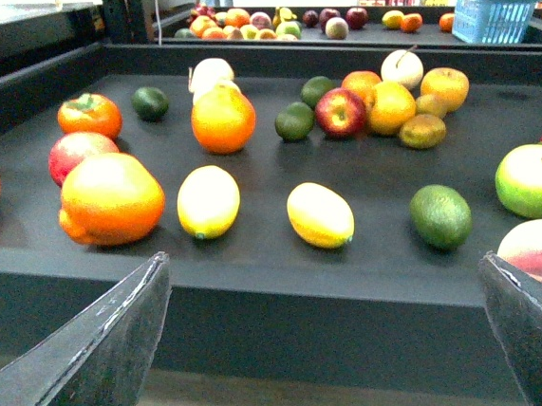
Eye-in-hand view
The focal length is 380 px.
For the lemon located at (209, 193), the stationary target, which direction must the red apple located at (340, 109) be moved horizontally in the image? -> left
What horizontal direction, left or right, takes the orange located at (112, 199) to the red apple located at (340, 109) in this picture? -> right
Is the lemon located at (209, 193) too wide relative to a 1 inch gripper opening? Return a boolean. -> true
If the lemon located at (209, 193) were pushed to the red apple located at (340, 109), would it move closer to the viewer or farther from the viewer? -> farther
Does moving the red apple located at (340, 109) to where the orange located at (112, 199) is mean moving it farther from the camera or closer to the camera? -> closer
quick one: in the image, would the red apple located at (340, 109) go down or up to get to the lemon located at (209, 193)? -> down
